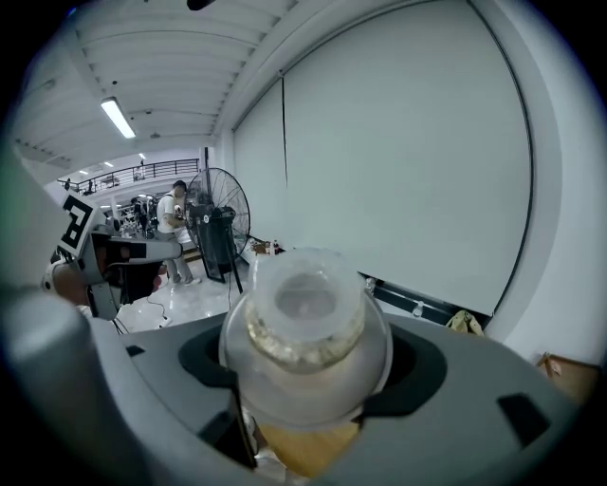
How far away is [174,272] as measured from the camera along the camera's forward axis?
1.81m

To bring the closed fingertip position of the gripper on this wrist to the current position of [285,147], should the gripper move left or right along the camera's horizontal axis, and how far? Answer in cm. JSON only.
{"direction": "left", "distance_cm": 21.2}

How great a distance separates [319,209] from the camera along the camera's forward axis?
1151 millimetres

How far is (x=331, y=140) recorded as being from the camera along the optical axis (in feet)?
2.93

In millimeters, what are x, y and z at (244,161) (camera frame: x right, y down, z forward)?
(-1038, -1340, 2092)

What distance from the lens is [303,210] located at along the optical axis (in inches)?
50.77

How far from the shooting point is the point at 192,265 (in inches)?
98.39

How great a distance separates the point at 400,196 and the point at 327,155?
0.60 m

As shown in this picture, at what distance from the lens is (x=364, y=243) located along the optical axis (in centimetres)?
91.8

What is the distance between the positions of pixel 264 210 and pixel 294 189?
73.9cm

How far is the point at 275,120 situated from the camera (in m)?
1.29

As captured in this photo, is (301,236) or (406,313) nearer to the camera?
(406,313)

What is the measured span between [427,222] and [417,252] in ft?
0.57

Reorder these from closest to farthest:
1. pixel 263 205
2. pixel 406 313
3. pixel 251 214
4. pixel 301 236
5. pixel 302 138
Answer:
pixel 406 313
pixel 302 138
pixel 301 236
pixel 263 205
pixel 251 214

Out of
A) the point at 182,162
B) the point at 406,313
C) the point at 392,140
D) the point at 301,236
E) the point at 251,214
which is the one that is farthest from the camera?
the point at 182,162

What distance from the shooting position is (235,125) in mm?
2125

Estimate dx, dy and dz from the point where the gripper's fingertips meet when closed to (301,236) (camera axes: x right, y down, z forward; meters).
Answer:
(-0.049, -0.110, 1.307)

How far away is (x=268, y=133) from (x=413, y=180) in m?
1.61

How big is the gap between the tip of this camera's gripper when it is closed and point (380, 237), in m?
0.86

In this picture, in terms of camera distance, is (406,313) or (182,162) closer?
(406,313)

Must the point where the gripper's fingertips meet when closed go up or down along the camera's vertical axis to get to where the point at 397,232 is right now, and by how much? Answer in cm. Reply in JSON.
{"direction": "up", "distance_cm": 11.3}

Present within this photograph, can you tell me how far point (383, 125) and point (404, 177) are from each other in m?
0.32

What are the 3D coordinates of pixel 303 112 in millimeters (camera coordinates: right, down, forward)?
(-24, -1121, 988)

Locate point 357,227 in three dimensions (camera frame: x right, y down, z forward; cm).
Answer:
(33.8, -10.2, 93.3)

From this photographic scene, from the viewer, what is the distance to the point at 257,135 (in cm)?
162.2

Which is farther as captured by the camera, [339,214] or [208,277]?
[208,277]

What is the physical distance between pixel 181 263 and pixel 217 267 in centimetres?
63.5
